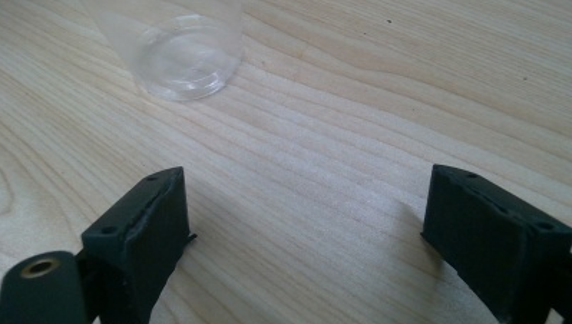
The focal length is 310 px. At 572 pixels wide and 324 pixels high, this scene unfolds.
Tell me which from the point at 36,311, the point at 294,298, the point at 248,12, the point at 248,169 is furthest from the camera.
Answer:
the point at 248,12

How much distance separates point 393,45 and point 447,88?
0.033 meters

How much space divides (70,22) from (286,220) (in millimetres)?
148

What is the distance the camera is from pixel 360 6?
0.160 m

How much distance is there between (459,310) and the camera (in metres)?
0.093

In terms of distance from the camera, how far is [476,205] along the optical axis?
7.0 cm

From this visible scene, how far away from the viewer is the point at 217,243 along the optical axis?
0.101m

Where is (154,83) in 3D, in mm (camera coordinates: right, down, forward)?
(-54, -32, 125)

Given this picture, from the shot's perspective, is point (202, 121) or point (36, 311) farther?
point (202, 121)

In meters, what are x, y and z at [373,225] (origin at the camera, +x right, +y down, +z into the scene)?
(0.029, 0.021, 0.105)

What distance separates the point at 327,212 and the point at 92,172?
8.6 centimetres

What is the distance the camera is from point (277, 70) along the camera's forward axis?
5.43 inches

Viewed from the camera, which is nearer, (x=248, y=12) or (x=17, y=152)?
(x=17, y=152)

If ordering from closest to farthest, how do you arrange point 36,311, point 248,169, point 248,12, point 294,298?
point 36,311 < point 294,298 < point 248,169 < point 248,12

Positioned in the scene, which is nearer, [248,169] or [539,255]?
[539,255]

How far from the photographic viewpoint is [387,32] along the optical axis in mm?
151

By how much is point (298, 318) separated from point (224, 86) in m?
0.094

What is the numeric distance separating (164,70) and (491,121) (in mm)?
134

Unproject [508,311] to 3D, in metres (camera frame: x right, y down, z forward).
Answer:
(0.044, 0.030, 0.063)

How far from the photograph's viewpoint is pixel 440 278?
0.097 m

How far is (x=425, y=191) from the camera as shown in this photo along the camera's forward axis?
0.366 ft

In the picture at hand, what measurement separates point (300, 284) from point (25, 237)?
0.091 m

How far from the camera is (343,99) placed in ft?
0.429
